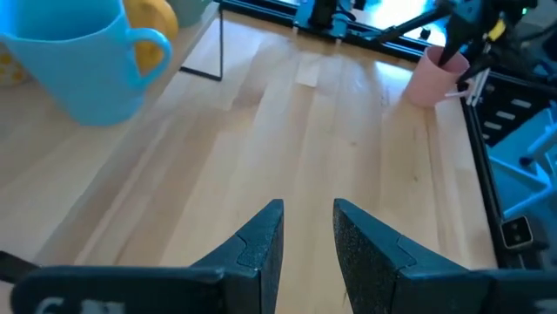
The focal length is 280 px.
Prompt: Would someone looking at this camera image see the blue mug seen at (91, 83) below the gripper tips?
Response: No

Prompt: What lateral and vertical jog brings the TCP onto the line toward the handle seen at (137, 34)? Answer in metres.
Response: Left 0.128 m, up 0.074 m

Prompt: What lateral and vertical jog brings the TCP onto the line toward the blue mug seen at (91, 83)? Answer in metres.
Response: Left 0.164 m, up 0.036 m

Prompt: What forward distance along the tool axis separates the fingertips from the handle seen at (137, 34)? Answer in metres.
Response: Approximately 0.154 m

